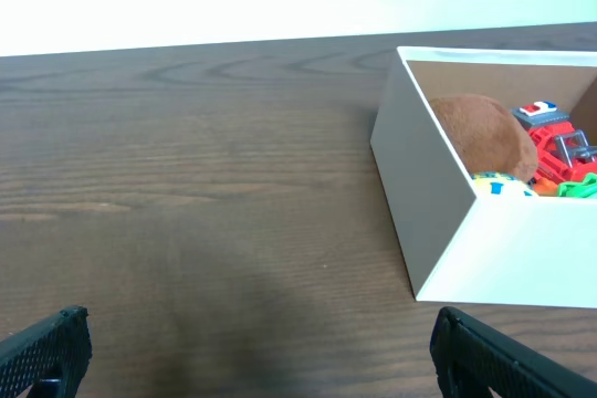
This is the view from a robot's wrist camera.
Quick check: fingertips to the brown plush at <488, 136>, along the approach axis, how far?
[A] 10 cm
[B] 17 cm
B
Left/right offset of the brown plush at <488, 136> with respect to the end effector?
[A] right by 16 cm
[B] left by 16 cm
A
